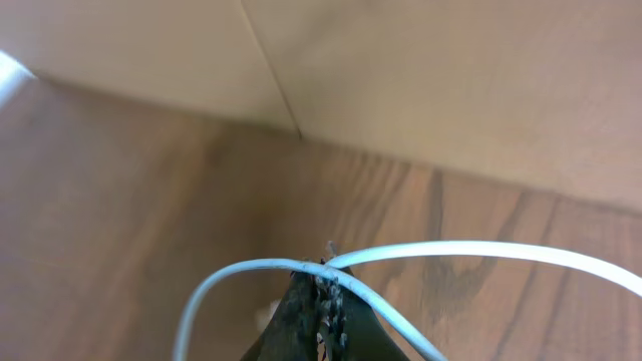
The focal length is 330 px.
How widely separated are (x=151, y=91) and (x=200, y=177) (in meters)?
0.121

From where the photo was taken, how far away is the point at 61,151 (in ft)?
1.111

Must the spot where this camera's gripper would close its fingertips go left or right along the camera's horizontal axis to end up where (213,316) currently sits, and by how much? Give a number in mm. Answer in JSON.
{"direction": "left", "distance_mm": 75}

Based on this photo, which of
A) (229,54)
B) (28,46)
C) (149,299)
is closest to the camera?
(229,54)

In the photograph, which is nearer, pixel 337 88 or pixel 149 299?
pixel 337 88

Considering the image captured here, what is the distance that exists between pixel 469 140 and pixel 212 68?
196mm

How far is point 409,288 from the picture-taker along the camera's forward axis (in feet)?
0.709

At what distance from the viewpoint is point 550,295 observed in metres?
0.199

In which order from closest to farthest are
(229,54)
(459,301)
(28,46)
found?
1. (459,301)
2. (229,54)
3. (28,46)

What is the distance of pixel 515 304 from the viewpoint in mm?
200

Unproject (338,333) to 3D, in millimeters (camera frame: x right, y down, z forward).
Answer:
(4, 29, 61)

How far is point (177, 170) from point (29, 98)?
0.254m

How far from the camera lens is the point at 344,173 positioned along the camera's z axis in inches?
10.36

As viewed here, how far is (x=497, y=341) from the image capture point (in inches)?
7.65

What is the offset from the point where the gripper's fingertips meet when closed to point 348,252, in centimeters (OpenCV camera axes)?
(2.2, 1.8, 14.1)

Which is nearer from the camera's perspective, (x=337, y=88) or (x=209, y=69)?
(x=337, y=88)

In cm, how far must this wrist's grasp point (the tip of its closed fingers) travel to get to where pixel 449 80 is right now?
13.8

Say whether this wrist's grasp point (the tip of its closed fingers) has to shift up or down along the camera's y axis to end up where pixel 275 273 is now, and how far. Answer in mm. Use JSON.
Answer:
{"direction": "down", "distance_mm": 34}

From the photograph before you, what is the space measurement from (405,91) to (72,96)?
387 millimetres

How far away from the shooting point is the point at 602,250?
0.671ft

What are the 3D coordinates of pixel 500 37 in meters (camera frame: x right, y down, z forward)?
(0.080, -0.062, 0.142)

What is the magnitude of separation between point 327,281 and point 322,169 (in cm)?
18.7

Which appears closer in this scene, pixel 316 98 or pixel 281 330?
pixel 281 330

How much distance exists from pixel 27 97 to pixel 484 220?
0.512 metres

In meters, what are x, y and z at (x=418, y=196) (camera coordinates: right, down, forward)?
(0.075, 0.013, 0.243)

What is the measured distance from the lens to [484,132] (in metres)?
0.200

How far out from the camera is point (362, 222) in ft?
0.796
